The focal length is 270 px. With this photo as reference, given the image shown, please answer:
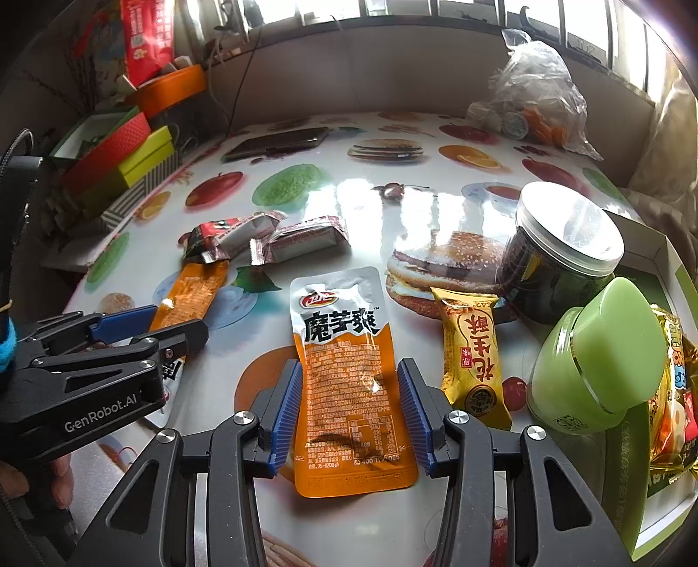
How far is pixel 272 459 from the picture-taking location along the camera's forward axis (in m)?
0.07

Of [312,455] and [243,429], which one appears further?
[312,455]

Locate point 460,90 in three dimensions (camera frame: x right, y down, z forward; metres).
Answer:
(0.223, -0.407, 0.378)

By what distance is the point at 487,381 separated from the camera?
0.327 ft

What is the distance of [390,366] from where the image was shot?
0.408ft

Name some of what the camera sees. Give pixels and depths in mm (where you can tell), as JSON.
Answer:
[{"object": "windows", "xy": [438, 9]}, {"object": "jar lid", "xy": [575, 222]}, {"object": "orange packet", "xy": [349, 384], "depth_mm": 120}]

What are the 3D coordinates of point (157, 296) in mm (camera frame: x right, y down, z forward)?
(-162, 0, 187)

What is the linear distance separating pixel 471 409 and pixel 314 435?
0.07 meters

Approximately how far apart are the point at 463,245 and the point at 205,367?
0.19 meters

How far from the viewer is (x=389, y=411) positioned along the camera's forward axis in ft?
0.36

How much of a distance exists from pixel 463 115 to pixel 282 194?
42.9 cm

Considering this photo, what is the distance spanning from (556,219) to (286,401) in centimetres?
14.7

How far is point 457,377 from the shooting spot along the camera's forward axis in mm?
105

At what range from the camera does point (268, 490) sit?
0.10 meters

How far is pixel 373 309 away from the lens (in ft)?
0.48

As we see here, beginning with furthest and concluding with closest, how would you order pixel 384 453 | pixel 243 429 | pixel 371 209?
pixel 371 209, pixel 384 453, pixel 243 429

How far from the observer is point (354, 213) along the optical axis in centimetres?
21.4

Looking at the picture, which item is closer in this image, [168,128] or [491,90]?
[491,90]
